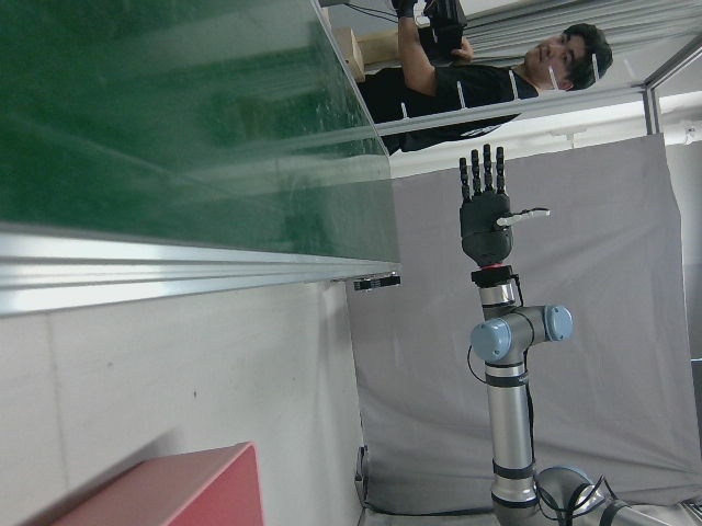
How far away from the viewer does the point at column 636, row 194 sit?
4.5ft.
Give me the range from the camera to the point at column 336, row 206.
1.7ft.
Can you tell me which is farther away, the point at column 229, row 102 or the point at column 455, row 399?
The point at column 455, row 399.
Is it the case that the point at column 525, row 335 is closer to the camera than the point at column 553, row 455? Yes or no?
Yes.
